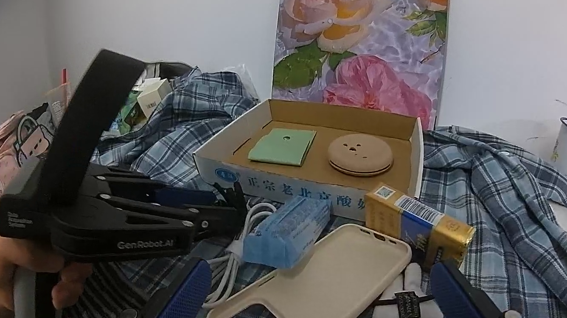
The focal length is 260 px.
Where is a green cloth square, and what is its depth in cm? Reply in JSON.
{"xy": [284, 147], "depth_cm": 34.2}
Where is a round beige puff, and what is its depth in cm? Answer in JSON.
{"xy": [360, 155], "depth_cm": 30.7}
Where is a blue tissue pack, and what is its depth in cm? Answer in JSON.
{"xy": [290, 233], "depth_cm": 18.7}
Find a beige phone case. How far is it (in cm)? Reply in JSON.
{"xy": [320, 296], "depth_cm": 16.2}
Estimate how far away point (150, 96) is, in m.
0.439
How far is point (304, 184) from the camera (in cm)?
23.6
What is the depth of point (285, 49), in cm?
43.1
